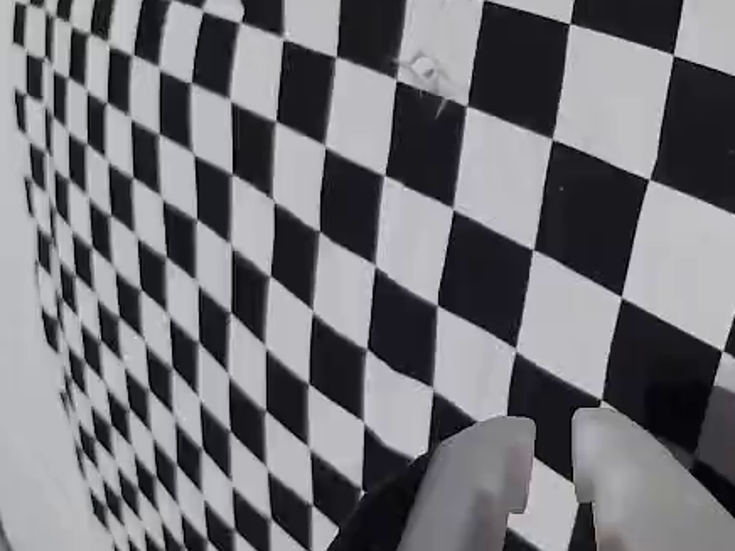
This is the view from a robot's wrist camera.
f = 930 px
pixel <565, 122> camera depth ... 14.8 centimetres
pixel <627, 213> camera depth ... 14.2 centimetres
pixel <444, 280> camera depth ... 18.1 centimetres
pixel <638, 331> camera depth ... 14.6 centimetres
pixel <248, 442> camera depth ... 26.6 centimetres
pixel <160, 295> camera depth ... 29.2 centimetres
